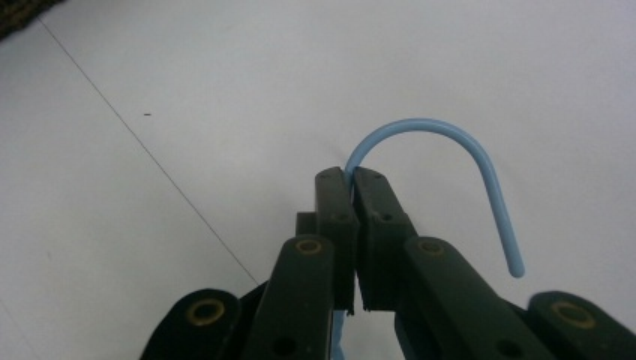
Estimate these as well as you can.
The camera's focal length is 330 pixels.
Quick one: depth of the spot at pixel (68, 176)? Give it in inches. 6.4 inches
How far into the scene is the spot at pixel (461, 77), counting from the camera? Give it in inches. 6.9 inches
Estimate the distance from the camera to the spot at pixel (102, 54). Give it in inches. 7.0 inches
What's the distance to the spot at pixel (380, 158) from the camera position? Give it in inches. 6.5 inches
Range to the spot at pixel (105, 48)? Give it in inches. 7.0 inches
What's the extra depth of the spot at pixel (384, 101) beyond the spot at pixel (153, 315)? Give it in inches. 1.0 inches
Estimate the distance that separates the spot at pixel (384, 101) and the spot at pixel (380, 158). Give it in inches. 1.2 inches
